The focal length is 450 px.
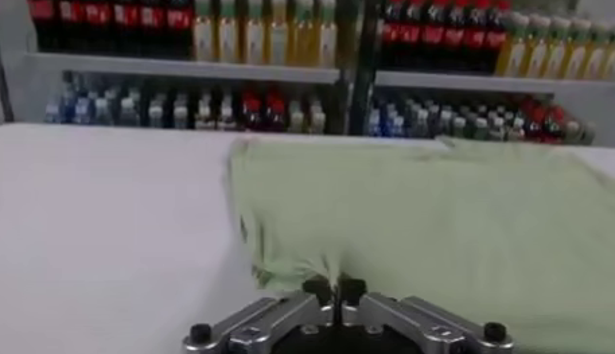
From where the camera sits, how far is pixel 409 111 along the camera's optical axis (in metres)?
1.53

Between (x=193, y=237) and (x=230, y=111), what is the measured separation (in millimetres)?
1016

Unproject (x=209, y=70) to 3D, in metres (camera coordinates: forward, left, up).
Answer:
(1.293, 0.286, 0.309)

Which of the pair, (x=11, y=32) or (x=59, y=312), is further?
(x=11, y=32)

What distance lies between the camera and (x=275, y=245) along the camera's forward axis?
0.43 metres

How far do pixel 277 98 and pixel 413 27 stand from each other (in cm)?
47.5

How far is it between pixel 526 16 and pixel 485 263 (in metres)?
1.26

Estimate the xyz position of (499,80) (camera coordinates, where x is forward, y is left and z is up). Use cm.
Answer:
(143.2, -62.2, 31.2)

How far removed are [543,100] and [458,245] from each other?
1439 millimetres

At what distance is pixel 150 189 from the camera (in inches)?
19.64

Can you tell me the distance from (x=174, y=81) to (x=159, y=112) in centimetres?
23.5

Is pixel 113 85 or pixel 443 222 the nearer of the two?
pixel 443 222

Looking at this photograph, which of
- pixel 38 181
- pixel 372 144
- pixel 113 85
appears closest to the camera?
pixel 38 181

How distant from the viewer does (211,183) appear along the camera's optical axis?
1.722 feet

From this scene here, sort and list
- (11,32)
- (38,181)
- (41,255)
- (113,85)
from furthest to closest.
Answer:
(113,85), (11,32), (38,181), (41,255)

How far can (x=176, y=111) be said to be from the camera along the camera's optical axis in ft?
4.50

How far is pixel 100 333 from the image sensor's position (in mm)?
323

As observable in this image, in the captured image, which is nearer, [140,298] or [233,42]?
[140,298]

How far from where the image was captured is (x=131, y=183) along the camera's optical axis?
1.661ft

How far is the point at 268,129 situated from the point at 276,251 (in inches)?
40.71

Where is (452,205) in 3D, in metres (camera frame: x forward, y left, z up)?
(0.536, -0.175, -0.034)

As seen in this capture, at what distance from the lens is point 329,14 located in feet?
4.32

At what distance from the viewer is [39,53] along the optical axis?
1.24 meters
